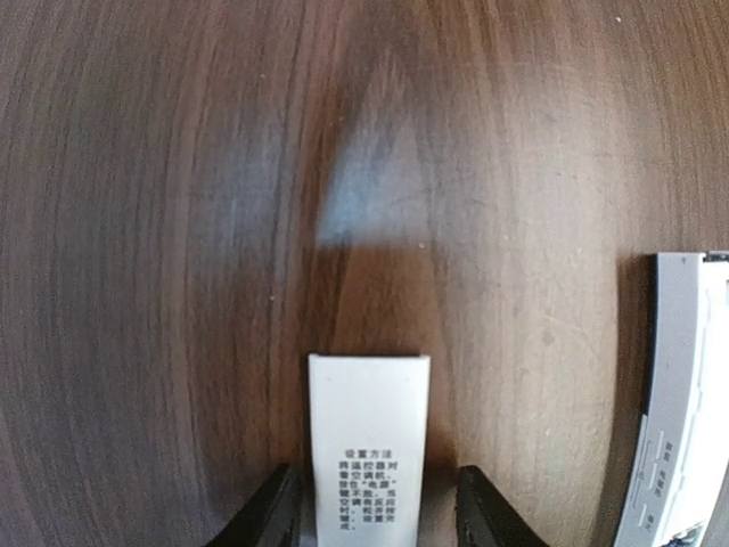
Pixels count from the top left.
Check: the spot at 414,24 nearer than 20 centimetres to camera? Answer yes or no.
yes
